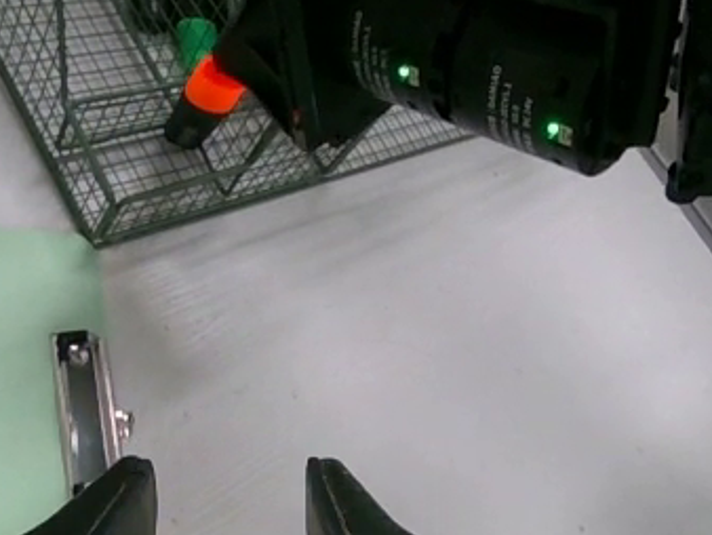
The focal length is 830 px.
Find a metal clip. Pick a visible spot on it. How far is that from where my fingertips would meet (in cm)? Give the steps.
Where the fingertips would meet: at (227, 472), depth: about 14.9 cm
Metal clip: at (81, 413), depth: about 41.2 cm
Ahead = object depth - fingertip depth = 41.2 - 14.9 = 26.3 cm
Right of the fingertips: about -8.3 cm
Down from the fingertips: about 0.0 cm
Distance = sqrt(ahead^2 + right^2 + down^2) = sqrt(26.3^2 + (-8.3)^2 + 0.0^2) = 27.6 cm
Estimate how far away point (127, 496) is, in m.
0.121
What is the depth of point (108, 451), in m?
0.411
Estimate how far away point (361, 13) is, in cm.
28.1
